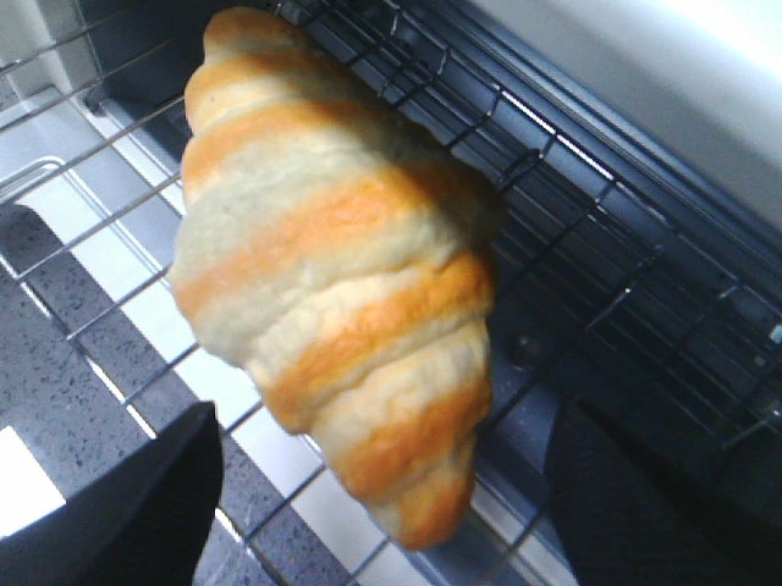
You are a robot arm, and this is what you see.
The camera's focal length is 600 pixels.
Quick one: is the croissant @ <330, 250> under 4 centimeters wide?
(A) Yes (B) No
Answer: (B) No
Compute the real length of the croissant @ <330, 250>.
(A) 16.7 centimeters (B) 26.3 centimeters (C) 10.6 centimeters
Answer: (C) 10.6 centimeters
